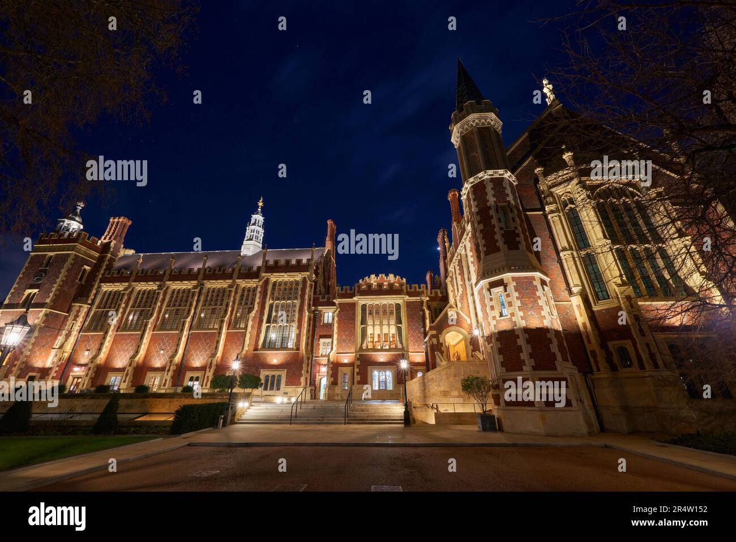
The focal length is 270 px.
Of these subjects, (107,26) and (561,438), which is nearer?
(107,26)

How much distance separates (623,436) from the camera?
11.6 meters

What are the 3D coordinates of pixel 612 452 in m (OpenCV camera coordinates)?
(7.16, 5.33, 8.05)

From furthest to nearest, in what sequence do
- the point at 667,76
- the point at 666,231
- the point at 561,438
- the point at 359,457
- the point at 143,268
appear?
the point at 143,268 > the point at 561,438 > the point at 359,457 > the point at 666,231 > the point at 667,76

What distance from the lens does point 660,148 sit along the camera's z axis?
170 inches

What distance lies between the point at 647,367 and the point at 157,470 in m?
18.6

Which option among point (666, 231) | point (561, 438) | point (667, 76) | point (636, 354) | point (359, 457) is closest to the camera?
point (667, 76)

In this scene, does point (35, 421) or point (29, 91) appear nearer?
point (29, 91)

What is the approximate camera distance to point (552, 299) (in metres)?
14.4

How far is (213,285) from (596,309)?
35.2 m

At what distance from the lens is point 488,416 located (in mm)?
12141

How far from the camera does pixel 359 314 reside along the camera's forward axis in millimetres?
27734

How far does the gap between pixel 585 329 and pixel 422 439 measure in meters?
11.2

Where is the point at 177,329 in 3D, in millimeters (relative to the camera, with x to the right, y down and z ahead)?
(-20500, 6336, 29562)

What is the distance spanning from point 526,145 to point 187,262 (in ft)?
140

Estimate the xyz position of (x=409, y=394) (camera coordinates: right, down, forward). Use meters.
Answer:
(3.24, 9.76, 21.72)

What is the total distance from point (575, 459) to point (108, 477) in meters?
10.4

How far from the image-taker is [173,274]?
107 feet

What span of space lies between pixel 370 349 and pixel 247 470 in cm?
2069

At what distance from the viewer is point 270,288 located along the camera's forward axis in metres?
31.2

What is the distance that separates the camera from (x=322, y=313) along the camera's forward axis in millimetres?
29516

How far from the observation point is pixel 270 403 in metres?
19.8
